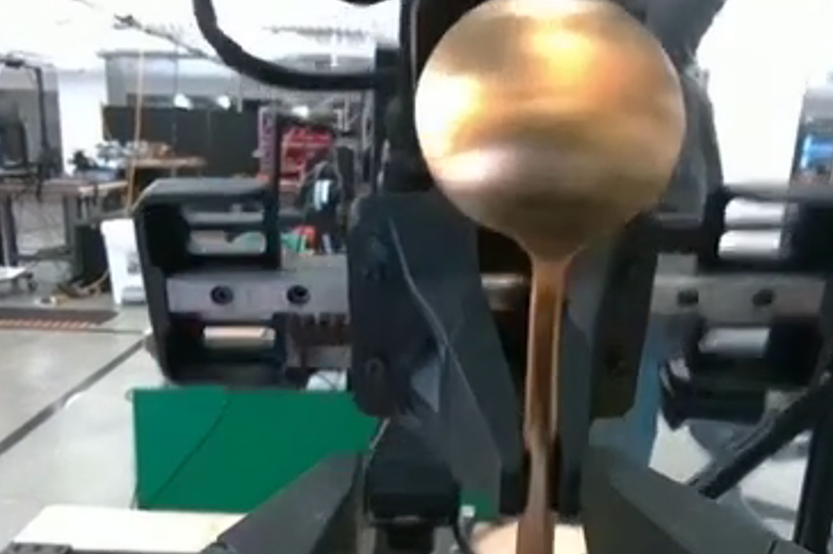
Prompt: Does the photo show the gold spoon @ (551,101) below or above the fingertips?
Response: The gold spoon @ (551,101) appears above the fingertips in the photo.

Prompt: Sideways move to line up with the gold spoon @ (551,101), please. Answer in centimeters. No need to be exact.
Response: Close to 1 cm right.

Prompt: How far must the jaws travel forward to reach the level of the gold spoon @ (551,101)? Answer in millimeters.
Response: Approx. 22 mm.

